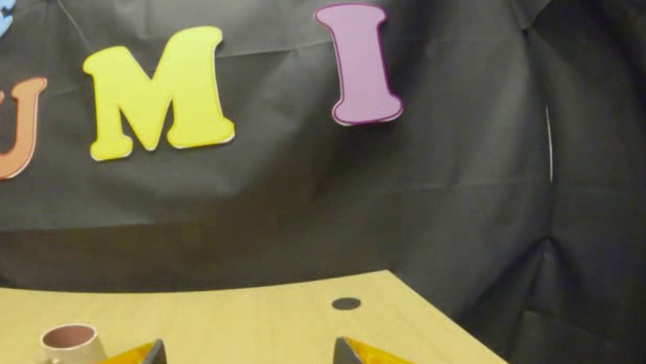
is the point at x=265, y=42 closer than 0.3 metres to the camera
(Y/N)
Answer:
N
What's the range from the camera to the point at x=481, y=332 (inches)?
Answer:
Depth: 28.1 inches.
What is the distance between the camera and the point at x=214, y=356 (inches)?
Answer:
Depth: 16.3 inches.
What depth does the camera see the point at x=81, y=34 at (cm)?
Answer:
It's 65.2 centimetres away.
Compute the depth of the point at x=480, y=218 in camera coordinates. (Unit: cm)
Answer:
Its depth is about 70.0 centimetres.
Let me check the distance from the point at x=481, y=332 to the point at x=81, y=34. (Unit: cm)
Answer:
~137.8 centimetres
